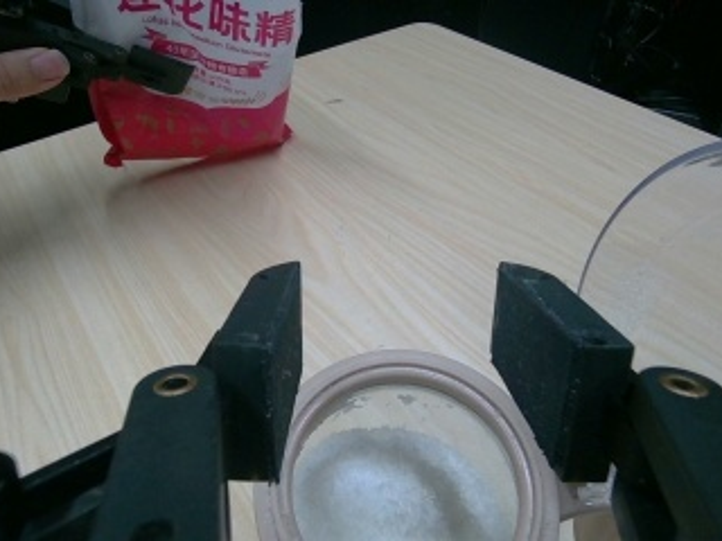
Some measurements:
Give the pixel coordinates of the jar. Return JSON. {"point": [332, 391]}
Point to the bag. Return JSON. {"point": [195, 102]}
